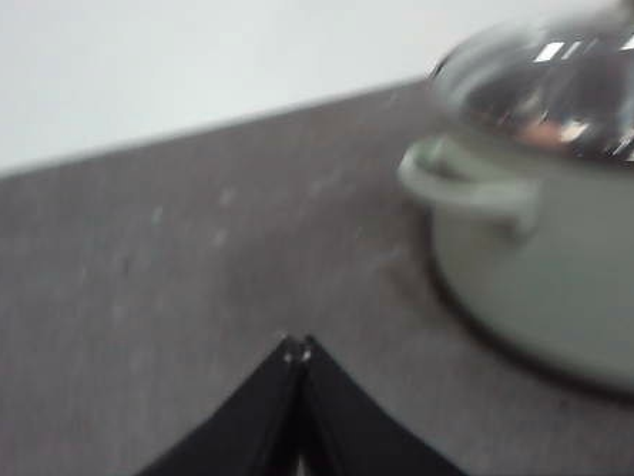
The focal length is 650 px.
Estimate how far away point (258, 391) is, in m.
0.104
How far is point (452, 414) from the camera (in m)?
0.330
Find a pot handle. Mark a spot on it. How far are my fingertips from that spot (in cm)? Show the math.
Where the fingertips would meet: pixel (297, 357), depth: about 13.3 cm
Pot handle: pixel (502, 201), depth: about 27.8 cm
Ahead = object depth - fingertip depth = 27.8 - 13.3 = 14.5 cm
Right of the fingertips: about 8.7 cm
Down from the fingertips: about -3.8 cm
Distance = sqrt(ahead^2 + right^2 + down^2) = sqrt(14.5^2 + 8.7^2 + (-3.8)^2) = 17.3 cm
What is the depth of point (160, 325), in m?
0.433
